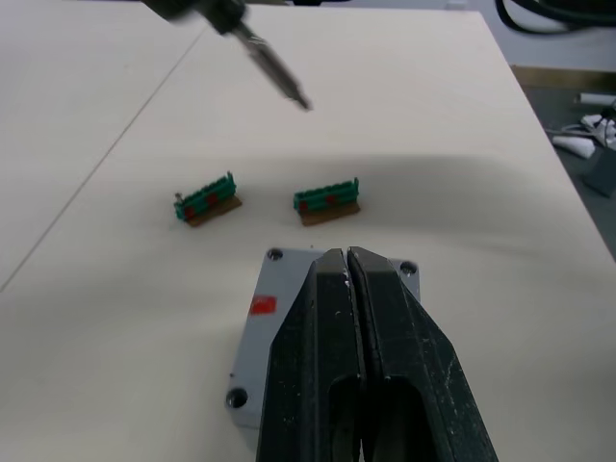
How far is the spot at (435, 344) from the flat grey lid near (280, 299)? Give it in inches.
Straight line: 4.1 in.
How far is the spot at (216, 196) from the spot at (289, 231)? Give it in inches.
Straight line: 2.3 in.
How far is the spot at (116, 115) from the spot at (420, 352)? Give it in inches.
Straight line: 15.4 in.
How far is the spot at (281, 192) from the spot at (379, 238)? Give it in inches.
Straight line: 3.3 in.
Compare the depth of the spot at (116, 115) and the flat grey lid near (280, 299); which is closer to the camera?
That would be the flat grey lid near (280, 299).
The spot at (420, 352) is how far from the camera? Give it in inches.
Depth: 2.4 in.
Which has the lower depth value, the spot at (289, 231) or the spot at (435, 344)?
Closer: the spot at (435, 344)
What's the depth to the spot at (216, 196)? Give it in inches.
Looks like 10.5 in.
